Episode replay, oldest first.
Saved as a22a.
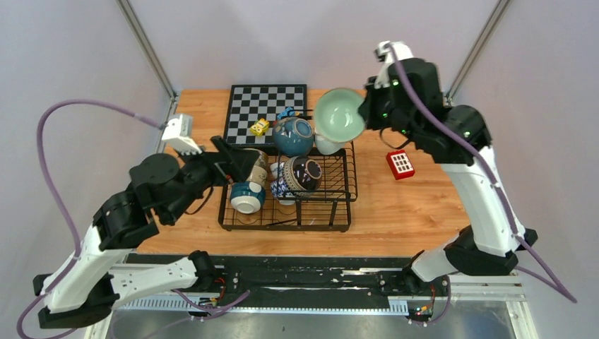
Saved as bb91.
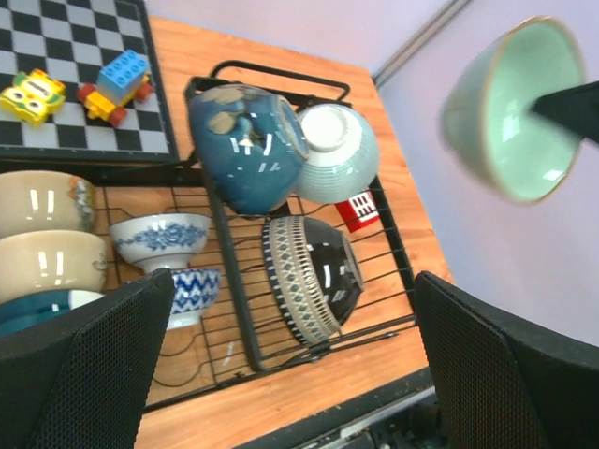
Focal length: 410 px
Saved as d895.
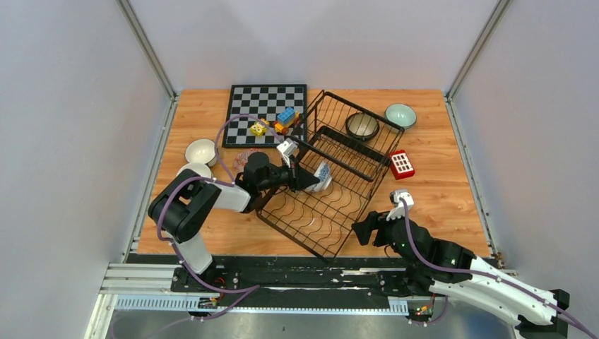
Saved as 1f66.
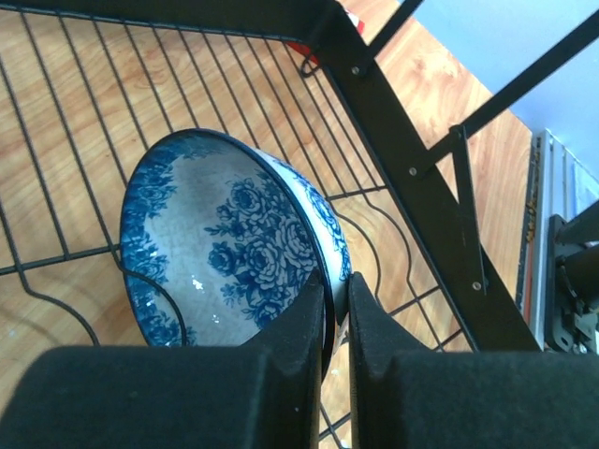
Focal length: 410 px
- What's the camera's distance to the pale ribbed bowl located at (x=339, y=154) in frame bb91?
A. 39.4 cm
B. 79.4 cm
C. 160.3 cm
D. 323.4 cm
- A
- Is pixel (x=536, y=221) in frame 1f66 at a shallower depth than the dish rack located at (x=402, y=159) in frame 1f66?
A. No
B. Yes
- A
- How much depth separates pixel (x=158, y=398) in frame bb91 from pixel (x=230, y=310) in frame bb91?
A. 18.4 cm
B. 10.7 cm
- B
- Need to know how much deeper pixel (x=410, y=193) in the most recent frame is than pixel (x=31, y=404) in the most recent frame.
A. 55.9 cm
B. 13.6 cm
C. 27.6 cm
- C
